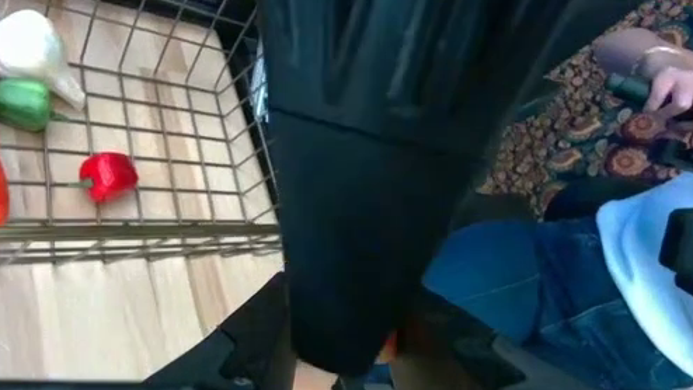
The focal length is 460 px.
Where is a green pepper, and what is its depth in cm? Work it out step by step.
Location: (20, 107)
Edge pixels: (26, 79), (26, 129)
Size in the image = 129 - 79 = 50 px
Actual size ≈ 3.1 cm
Depth = focal length * actual size / size in the image = 460 * 3.1 / 50 = 28.5 cm
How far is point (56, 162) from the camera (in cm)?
29.8
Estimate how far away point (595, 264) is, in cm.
67.0
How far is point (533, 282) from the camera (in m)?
0.712
